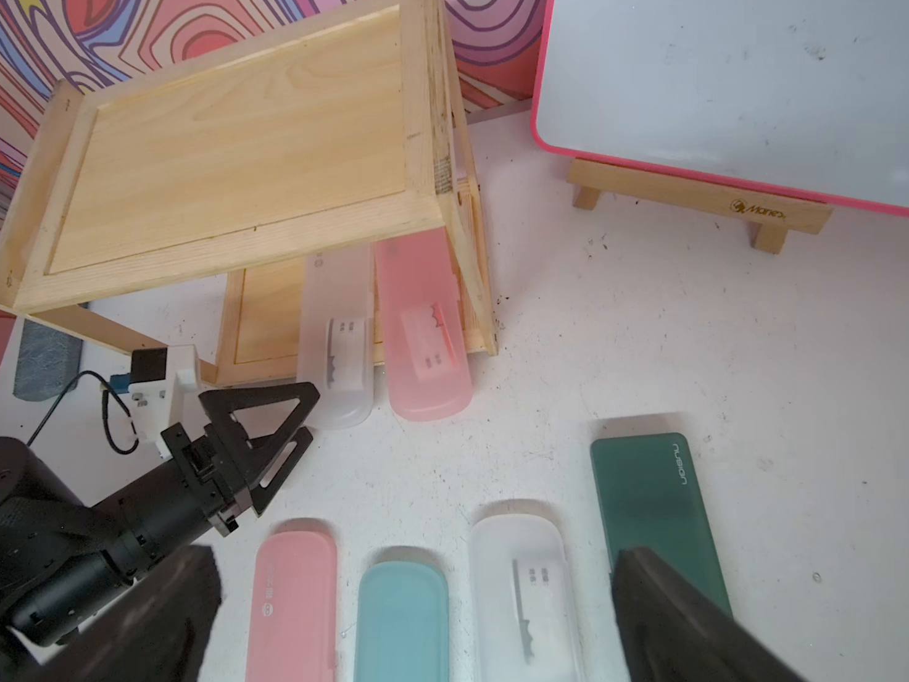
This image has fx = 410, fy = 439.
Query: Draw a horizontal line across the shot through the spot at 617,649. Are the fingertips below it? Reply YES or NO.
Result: NO.
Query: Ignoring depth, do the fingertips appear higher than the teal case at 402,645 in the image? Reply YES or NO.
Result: YES.
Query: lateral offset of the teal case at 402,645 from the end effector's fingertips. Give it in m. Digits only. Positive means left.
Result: 0.017
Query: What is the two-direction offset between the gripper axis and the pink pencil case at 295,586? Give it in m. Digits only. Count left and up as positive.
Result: [0.111, -0.254]
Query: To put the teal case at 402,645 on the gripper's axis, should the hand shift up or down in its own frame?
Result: down
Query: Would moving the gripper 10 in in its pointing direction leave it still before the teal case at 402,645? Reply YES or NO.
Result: NO.
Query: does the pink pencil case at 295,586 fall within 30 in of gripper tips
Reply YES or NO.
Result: YES.
